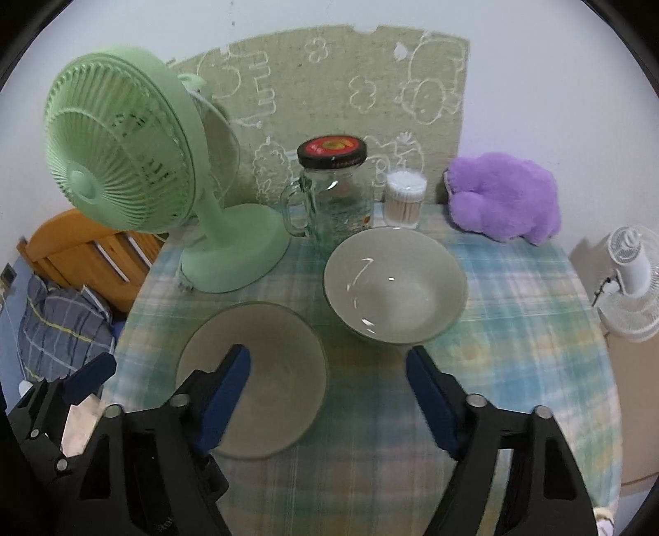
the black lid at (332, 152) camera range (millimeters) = 218
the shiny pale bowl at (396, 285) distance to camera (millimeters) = 254
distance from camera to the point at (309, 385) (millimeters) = 169
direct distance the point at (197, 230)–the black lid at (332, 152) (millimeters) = 258
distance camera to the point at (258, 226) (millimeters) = 343
